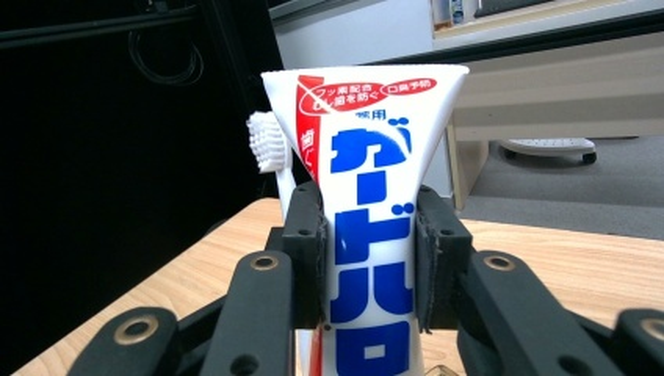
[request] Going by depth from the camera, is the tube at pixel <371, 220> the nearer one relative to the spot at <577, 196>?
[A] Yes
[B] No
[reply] A
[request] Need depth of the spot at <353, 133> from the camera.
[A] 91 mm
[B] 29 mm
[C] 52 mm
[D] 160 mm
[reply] A
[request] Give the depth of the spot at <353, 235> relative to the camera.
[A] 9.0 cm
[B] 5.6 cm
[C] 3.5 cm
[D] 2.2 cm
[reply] A
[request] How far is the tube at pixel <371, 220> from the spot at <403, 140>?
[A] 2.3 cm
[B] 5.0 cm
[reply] A
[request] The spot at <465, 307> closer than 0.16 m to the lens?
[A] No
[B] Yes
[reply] B
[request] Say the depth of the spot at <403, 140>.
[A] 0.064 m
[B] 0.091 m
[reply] B
